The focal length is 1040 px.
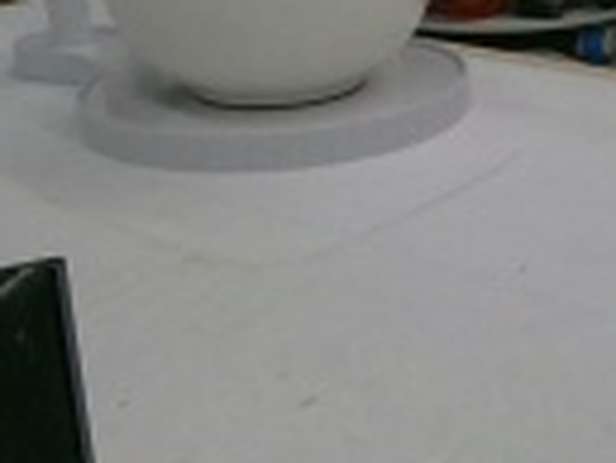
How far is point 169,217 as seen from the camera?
1.170ft

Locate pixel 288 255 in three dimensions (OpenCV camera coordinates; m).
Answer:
(-0.005, 0.007, 0.320)

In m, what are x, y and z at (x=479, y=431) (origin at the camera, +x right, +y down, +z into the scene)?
(0.038, 0.044, 0.224)

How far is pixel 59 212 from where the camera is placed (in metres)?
0.37

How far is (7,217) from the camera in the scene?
0.37 metres

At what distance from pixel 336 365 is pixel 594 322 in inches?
2.65

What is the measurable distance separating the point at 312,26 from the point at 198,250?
0.10 metres

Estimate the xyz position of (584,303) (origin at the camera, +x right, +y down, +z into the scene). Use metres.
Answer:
(0.075, 0.019, 0.273)

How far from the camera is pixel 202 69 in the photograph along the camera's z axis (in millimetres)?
404

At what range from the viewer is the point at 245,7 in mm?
378

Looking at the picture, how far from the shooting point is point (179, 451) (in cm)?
23.1

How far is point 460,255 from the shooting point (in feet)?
1.01

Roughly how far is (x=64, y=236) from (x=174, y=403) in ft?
0.39

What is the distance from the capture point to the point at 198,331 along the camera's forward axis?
28.1 centimetres

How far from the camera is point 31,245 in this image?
344 mm

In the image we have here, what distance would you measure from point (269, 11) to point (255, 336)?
0.15 metres
